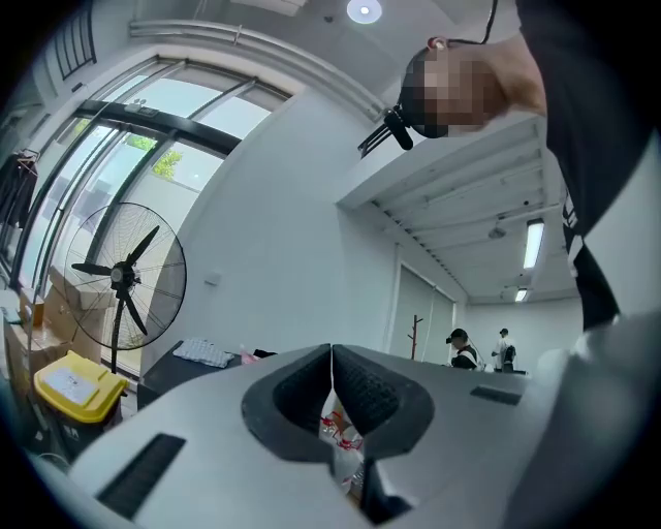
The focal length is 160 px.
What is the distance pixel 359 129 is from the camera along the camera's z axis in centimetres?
237.6

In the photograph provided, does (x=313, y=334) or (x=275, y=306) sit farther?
(x=313, y=334)

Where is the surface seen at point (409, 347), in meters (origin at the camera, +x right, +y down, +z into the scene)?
(1.492, 1.579, 2.579)

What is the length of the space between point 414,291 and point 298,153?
2970mm

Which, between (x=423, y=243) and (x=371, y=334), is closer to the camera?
(x=371, y=334)

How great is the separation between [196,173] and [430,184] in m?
2.70

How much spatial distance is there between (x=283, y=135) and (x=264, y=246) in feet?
4.70

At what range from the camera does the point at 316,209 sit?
65.84 inches

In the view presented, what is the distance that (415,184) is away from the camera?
1565 mm

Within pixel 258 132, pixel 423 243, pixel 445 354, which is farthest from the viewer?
pixel 445 354

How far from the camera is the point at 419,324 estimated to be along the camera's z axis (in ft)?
9.42

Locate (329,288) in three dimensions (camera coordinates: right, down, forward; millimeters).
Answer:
(-10, 257, 1646)

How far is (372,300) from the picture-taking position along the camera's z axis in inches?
77.66

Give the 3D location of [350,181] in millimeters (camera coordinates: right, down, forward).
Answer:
(222, -943, 1629)

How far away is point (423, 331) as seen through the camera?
2.96 meters

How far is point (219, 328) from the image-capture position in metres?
1.04

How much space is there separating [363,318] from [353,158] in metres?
2.33

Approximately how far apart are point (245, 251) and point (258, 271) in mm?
205

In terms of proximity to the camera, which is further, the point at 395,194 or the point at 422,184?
the point at 395,194

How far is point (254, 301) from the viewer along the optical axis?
1.23 m

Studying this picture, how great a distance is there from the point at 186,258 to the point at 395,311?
8.339ft

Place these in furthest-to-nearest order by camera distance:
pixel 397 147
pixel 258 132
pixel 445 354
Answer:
pixel 445 354 → pixel 258 132 → pixel 397 147

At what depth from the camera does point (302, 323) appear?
1430 mm
